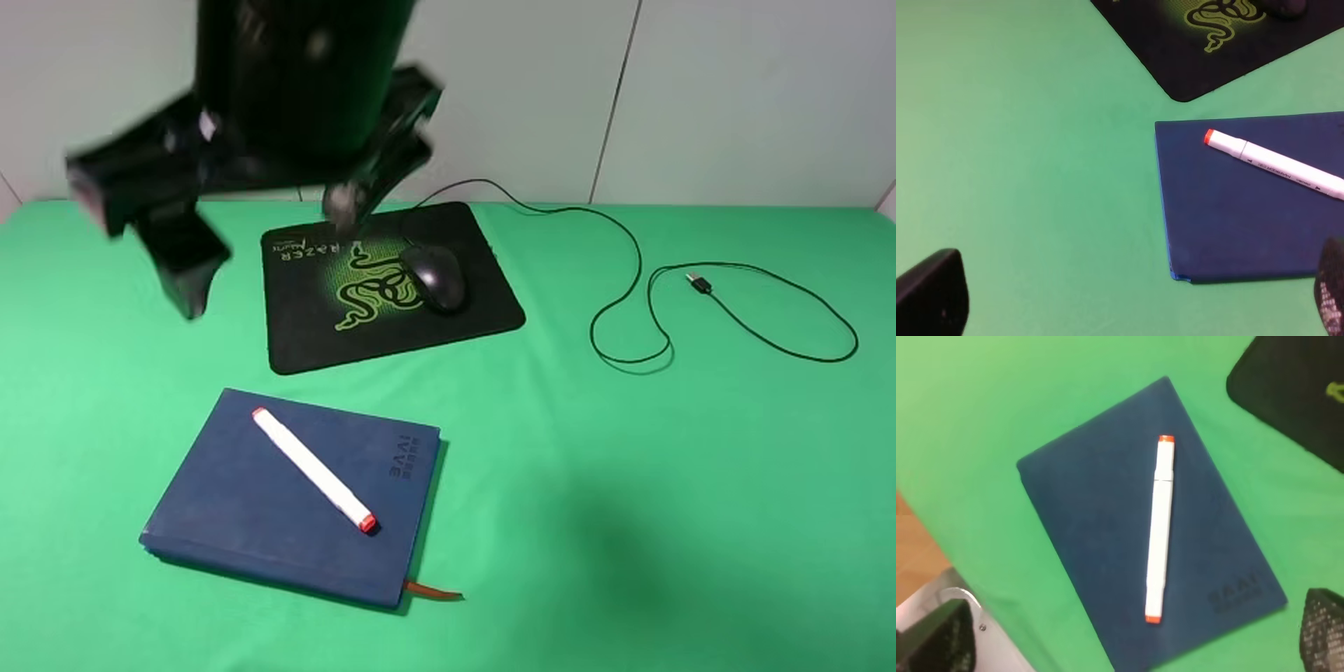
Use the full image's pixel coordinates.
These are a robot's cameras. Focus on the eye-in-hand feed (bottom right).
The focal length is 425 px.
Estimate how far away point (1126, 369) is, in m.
0.388
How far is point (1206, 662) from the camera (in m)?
0.374
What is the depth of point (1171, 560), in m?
0.372
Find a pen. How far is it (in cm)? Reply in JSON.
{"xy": [1159, 528], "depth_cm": 37.1}
